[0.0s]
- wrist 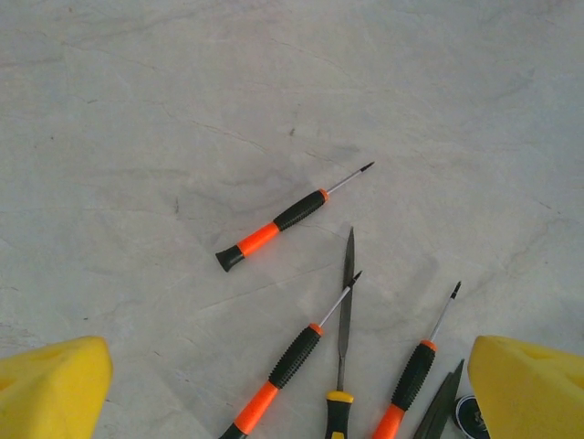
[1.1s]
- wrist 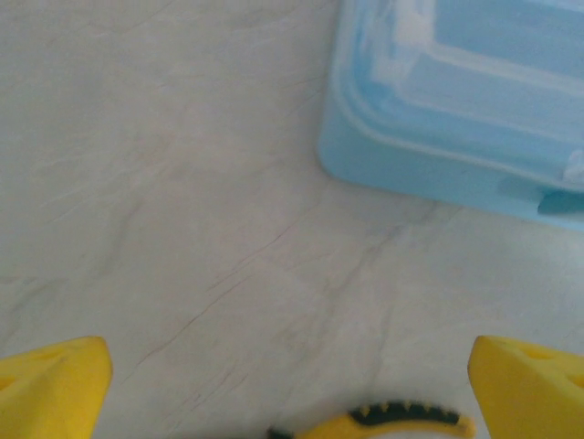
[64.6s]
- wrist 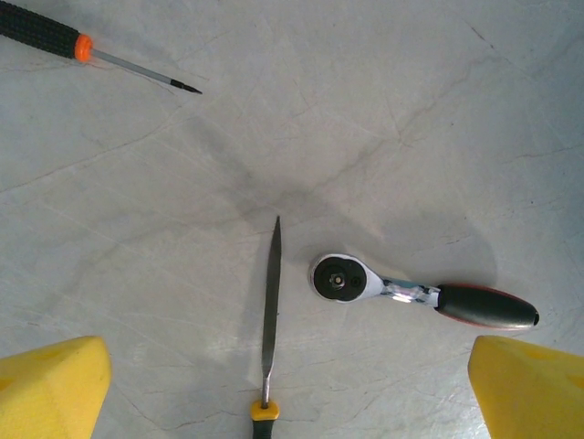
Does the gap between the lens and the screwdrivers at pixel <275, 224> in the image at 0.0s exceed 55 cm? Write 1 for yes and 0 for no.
0
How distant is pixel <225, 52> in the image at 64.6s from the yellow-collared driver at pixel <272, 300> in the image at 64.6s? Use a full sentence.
The yellow-collared driver at pixel <272, 300> in the image at 64.6s and pixel <225, 52> in the image at 64.6s are 13.1 cm apart.
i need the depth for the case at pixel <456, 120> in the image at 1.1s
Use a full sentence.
Along the camera's viewing axis, the case at pixel <456, 120> in the image at 1.1s is 12.5 cm out.
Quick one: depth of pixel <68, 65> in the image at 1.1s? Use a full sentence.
Pixel <68, 65> in the image at 1.1s lies at roughly 19.1 cm from the camera.
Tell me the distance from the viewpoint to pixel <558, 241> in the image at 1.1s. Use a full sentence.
Pixel <558, 241> in the image at 1.1s has a depth from the camera of 20.6 cm.
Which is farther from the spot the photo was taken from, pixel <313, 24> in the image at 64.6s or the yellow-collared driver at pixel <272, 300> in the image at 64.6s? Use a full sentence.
Of pixel <313, 24> in the image at 64.6s and the yellow-collared driver at pixel <272, 300> in the image at 64.6s, the camera is farther from the yellow-collared driver at pixel <272, 300> in the image at 64.6s.
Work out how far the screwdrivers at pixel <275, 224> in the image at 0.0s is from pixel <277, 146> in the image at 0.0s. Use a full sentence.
Measured in 3D, the distance from the screwdrivers at pixel <275, 224> in the image at 0.0s to pixel <277, 146> in the image at 0.0s is 7.5 cm.
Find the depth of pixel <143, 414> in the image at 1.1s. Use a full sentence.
From the lens, pixel <143, 414> in the image at 1.1s is about 16.0 cm away.
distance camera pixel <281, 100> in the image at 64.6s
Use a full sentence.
The distance from the camera to pixel <281, 100> in the image at 64.6s is 18.0 cm.
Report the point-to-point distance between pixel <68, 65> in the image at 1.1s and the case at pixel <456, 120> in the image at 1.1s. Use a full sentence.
distance from pixel <68, 65> in the image at 1.1s to the case at pixel <456, 120> in the image at 1.1s is roughly 19.5 cm
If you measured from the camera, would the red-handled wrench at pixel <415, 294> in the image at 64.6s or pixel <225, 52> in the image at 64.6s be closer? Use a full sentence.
Of the red-handled wrench at pixel <415, 294> in the image at 64.6s and pixel <225, 52> in the image at 64.6s, the camera is closer to pixel <225, 52> in the image at 64.6s.
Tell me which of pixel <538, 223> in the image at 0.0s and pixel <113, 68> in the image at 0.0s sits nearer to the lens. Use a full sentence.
Between pixel <538, 223> in the image at 0.0s and pixel <113, 68> in the image at 0.0s, the one that comes first in depth is pixel <538, 223> in the image at 0.0s.
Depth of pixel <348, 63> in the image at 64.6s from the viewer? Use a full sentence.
The distance from the camera to pixel <348, 63> in the image at 64.6s is 18.1 cm.
